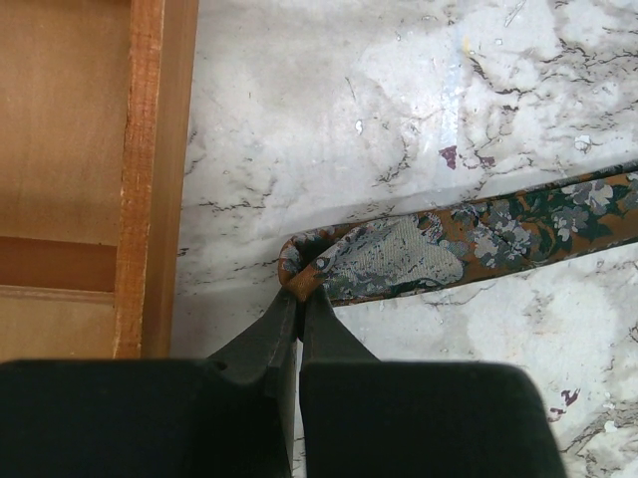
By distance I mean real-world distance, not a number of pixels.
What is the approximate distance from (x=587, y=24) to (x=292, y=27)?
0.120m

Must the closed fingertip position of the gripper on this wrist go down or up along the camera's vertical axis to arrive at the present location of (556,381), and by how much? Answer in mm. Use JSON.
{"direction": "down", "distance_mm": 48}

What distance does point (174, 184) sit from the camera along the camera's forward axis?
123mm

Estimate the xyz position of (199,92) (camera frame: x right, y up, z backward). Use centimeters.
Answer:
(-4.2, 5.2, -13.3)

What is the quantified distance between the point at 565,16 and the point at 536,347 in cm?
14.1

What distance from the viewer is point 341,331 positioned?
9.7 centimetres

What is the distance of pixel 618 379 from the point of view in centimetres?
19.5

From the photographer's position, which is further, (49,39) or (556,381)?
(556,381)

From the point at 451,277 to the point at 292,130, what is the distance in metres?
0.082

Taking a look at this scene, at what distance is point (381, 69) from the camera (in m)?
0.144

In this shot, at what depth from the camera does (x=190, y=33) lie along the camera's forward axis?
0.121 meters

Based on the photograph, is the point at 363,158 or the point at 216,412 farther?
the point at 363,158

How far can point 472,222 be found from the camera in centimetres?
15.2

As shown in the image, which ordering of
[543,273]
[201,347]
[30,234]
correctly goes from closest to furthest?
1. [30,234]
2. [201,347]
3. [543,273]

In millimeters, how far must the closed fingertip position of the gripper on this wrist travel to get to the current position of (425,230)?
52

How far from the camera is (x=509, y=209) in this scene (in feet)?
0.509

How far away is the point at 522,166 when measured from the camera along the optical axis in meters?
0.162

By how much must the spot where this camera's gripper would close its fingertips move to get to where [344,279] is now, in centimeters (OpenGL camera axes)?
(1.5, 0.6, 0.6)

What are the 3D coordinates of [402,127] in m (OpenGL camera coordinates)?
(0.031, 0.044, -0.149)

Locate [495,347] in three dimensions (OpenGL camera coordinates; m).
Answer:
(0.079, -0.047, -0.177)

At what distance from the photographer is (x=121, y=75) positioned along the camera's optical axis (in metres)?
0.126

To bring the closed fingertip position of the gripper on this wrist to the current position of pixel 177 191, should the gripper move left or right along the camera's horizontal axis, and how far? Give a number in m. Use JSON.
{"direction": "left", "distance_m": 0.041}

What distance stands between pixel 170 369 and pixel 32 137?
131mm

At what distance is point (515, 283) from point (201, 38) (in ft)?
0.522

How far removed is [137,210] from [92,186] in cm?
5.3

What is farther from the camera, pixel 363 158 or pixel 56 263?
pixel 363 158

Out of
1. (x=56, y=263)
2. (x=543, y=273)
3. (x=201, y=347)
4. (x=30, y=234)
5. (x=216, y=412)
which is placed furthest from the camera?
(x=543, y=273)
